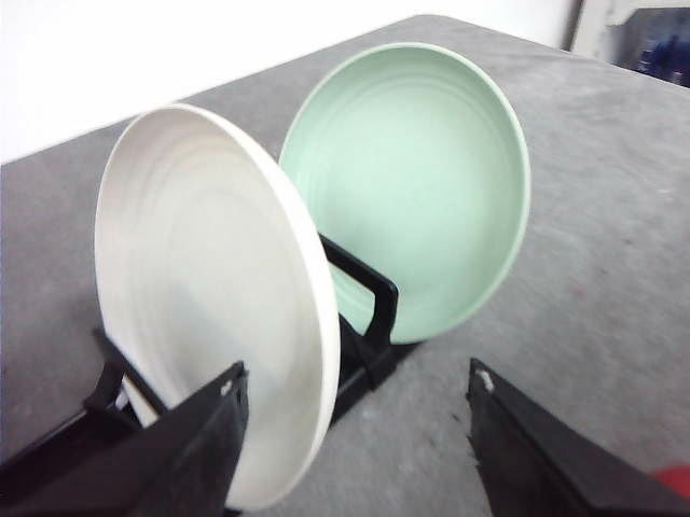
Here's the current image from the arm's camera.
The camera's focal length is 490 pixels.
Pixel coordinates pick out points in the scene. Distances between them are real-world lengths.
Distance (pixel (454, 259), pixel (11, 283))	35.8 centimetres
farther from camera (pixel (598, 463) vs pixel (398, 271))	pixel (398, 271)
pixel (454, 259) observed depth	33.0 centimetres
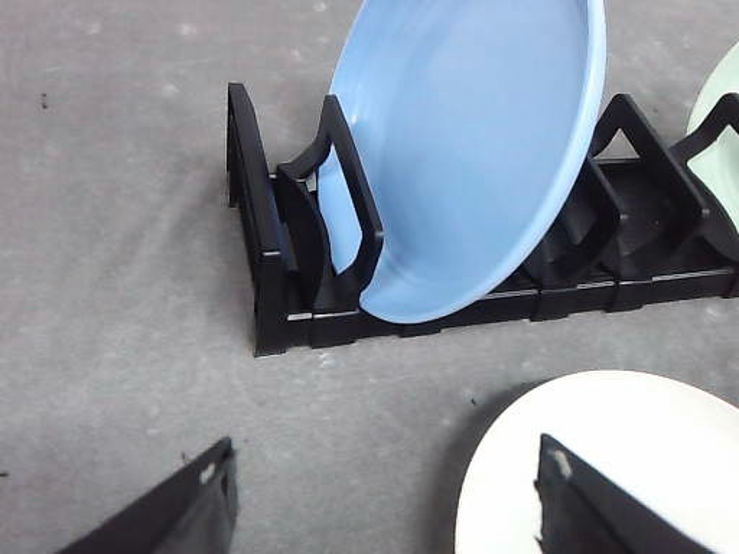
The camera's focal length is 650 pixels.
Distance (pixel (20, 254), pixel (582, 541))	33.5 centimetres
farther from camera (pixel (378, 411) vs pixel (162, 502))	pixel (378, 411)
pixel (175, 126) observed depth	43.2 centimetres
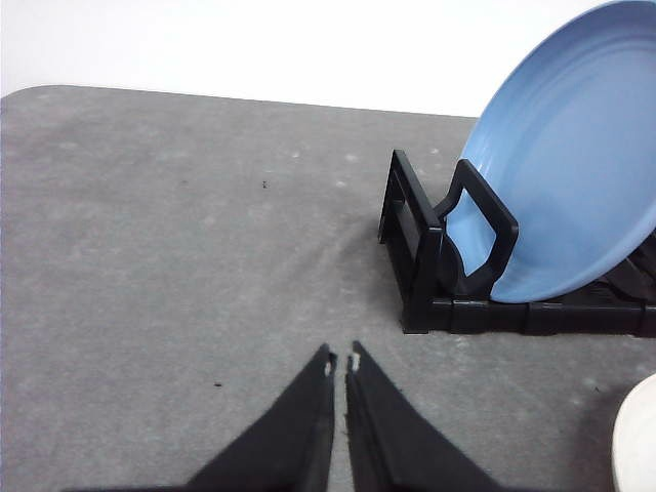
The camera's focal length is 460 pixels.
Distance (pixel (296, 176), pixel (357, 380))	39.5 centimetres
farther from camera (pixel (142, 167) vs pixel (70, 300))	pixel (142, 167)
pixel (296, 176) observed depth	48.0 centimetres
